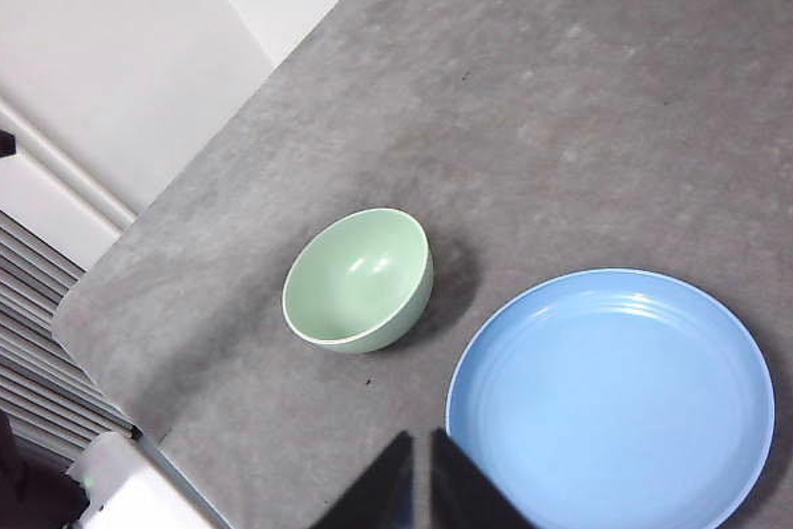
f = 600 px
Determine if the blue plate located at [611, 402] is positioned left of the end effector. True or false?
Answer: false
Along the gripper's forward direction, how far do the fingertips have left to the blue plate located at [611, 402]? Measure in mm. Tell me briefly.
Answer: 240 mm ahead.
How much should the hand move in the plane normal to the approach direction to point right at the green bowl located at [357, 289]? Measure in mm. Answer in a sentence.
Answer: In the end effector's frame, pointing the fingers straight at the green bowl located at [357, 289] calls for a shift of 57 mm left and 112 mm down.
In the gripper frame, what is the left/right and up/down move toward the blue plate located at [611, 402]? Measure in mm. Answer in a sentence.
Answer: The alignment correction needed for the blue plate located at [611, 402] in gripper coordinates is 125 mm right and 129 mm down.
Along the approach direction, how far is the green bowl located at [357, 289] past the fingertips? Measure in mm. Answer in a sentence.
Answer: The green bowl located at [357, 289] is 414 mm ahead.
